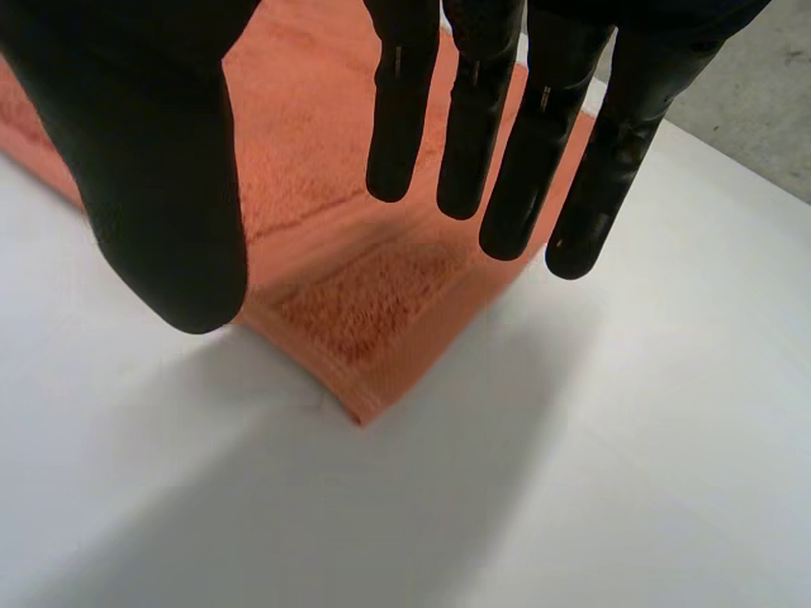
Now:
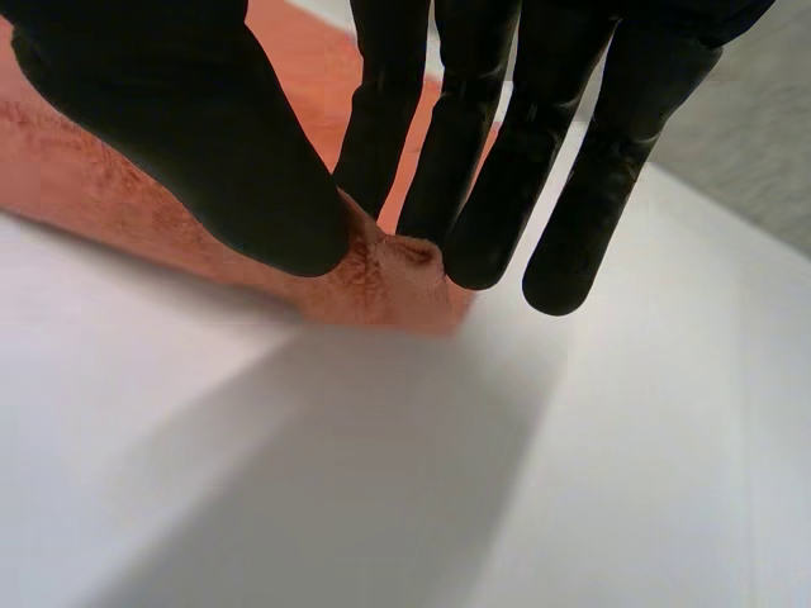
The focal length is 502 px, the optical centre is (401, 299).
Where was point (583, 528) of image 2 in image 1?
[659, 488]
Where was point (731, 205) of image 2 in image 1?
[805, 196]
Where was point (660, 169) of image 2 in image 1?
[729, 157]
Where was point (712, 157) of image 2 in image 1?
[787, 145]
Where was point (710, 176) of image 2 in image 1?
[783, 165]
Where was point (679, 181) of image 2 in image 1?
[749, 170]
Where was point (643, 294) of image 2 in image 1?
[716, 274]
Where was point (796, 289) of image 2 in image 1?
out of view
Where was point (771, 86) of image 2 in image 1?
out of view
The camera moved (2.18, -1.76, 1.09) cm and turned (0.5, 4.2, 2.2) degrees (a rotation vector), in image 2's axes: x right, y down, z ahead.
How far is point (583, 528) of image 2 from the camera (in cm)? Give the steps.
Match in image 1: (659, 488)
Lens distortion: small
Corrected for the turn = (659, 488) rotated by (-0.5, -4.2, -2.2) degrees = (622, 477)
Disparity in y = 477 - 528 = -51 px
Pixels from centre = 477 - 299 = 178 px
Depth = (focal length × move down - pixels from centre × move ahead) / disparity = (502 × (-1.76) - 178 × 1.09) / (-51) = (-883.52 - 194.02) / (-51) = -1077.54 / (-51) = 21.1 cm
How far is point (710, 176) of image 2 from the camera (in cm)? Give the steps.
Match in image 1: (783, 165)
Lens distortion: small
Corrected for the turn = (783, 165) rotated by (-0.5, -4.2, -2.2) degrees = (722, 163)
Disparity in y = 163 - 176 = -13 px
Pixels from centre = 163 - 299 = -136 px
Depth = (focal length × move down - pixels from centre × move ahead) / disparity = (502 × (-1.76) - (-136) × 1.09) / (-13) = (-883.52 - (-148.24)) / (-13) = -735.28 / (-13) = 56.6 cm
